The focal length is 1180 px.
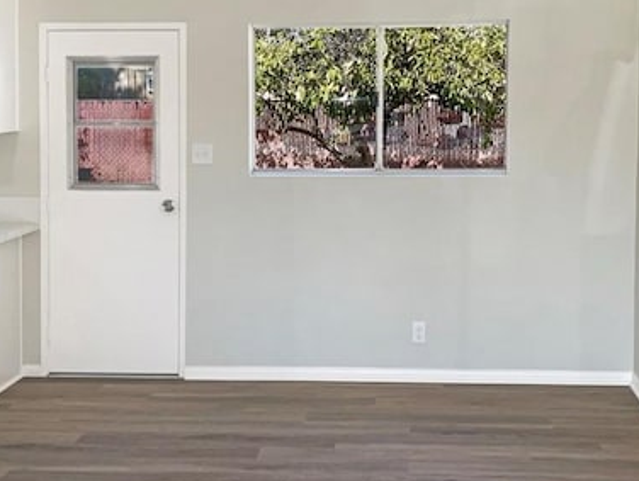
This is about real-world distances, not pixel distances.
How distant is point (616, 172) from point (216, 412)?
7.75ft

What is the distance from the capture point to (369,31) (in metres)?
6.16

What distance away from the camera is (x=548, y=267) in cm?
613

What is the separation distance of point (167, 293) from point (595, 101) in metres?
2.45

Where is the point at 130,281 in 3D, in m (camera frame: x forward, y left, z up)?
(6.34, 1.00, -0.22)

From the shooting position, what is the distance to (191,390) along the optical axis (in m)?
6.11

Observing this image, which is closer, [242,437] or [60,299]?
[242,437]

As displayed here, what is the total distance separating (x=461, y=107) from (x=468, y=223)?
601mm

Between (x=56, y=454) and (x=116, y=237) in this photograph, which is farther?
(x=116, y=237)

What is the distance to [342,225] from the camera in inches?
245

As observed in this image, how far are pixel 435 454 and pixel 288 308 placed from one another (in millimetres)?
1571

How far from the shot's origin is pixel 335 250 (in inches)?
246

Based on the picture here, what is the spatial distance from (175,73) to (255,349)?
150cm

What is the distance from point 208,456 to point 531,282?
2.08 metres

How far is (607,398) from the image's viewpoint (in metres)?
5.87

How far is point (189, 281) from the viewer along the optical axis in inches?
248

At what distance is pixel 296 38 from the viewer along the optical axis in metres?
6.20

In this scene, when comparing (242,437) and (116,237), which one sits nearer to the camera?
(242,437)

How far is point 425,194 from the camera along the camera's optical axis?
6.17 meters

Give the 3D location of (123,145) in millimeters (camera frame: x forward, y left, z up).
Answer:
(6335, 1035, 501)

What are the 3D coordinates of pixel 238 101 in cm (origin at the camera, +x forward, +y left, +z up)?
(619, 42, 72)
